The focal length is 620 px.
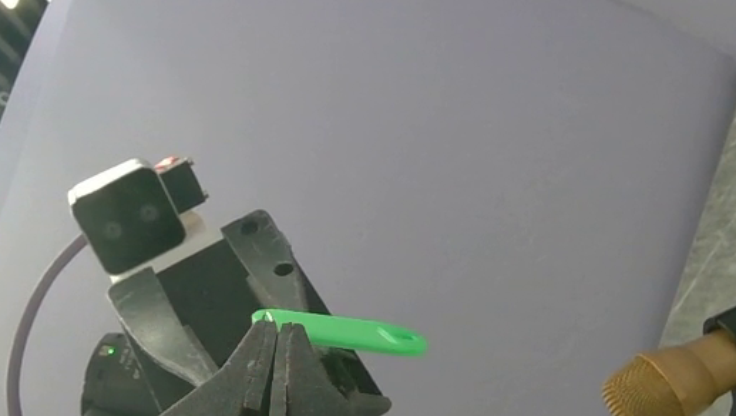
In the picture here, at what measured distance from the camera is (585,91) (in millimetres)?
899

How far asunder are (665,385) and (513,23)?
0.620 m

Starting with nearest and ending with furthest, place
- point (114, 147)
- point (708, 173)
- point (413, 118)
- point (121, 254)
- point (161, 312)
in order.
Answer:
point (161, 312) → point (121, 254) → point (114, 147) → point (413, 118) → point (708, 173)

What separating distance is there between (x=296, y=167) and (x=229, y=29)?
201 mm

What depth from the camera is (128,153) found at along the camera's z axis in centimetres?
77.9

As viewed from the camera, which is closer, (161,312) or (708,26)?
(161,312)

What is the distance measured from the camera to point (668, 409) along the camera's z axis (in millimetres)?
377

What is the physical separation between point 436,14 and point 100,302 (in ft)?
1.921

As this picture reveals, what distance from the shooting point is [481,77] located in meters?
0.873

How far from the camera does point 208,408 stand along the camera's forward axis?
0.086 metres

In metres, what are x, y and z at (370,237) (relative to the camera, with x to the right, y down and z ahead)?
(0.001, 0.040, 0.829)

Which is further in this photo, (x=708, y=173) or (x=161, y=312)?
(x=708, y=173)

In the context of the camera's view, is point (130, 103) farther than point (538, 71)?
No

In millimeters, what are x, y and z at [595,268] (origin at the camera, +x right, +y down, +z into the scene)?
(311, 85, 883)

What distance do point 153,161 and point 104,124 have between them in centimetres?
7.8

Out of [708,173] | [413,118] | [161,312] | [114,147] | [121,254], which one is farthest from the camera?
[708,173]

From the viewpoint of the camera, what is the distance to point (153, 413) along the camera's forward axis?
0.311m

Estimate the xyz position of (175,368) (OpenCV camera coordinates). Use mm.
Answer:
(-71, 59, 217)

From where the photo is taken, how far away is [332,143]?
0.829 metres

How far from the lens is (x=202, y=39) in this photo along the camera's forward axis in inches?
31.76

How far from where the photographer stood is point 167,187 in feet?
0.925

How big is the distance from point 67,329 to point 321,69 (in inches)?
18.60

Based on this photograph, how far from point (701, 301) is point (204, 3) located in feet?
2.422
